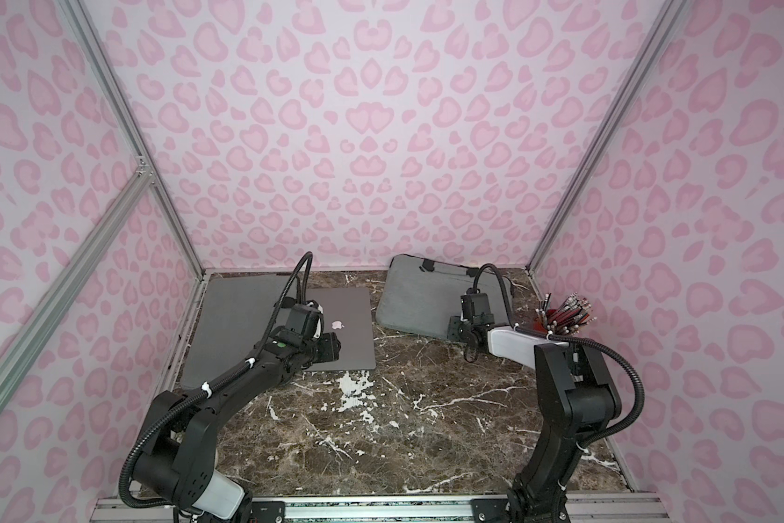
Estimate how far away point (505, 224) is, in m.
1.137
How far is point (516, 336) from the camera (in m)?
0.665
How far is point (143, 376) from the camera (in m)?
0.960
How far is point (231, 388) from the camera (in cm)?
51.9
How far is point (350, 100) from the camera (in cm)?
86.3
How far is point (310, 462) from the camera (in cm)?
83.2
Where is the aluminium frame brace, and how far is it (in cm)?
(87, 246), 73.5 cm
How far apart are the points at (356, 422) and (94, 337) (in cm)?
64.6
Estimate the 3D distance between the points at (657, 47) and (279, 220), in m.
0.992
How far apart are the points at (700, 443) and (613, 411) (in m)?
0.373
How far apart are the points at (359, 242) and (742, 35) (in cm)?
91.0
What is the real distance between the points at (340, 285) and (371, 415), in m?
0.457
